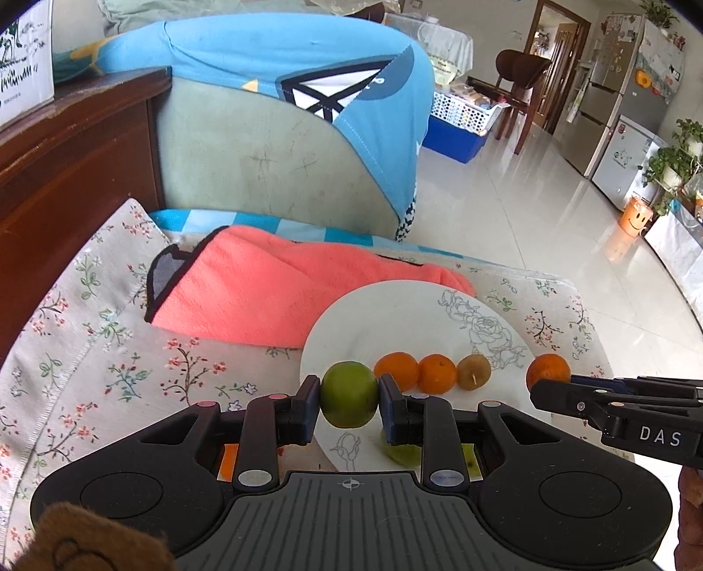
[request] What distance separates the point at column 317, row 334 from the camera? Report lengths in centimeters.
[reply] The depth is 24.2 centimeters.
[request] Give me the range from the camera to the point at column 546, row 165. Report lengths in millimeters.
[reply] Depth: 2144 millimeters.
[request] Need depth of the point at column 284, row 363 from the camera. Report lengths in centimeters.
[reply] Somewhere near 24.2 centimeters.
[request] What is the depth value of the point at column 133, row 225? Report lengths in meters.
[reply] Its depth is about 0.284 meters.
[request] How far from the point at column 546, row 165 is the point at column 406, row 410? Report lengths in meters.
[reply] About 2.809 meters apart.
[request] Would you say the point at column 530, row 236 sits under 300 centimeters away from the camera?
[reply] Yep
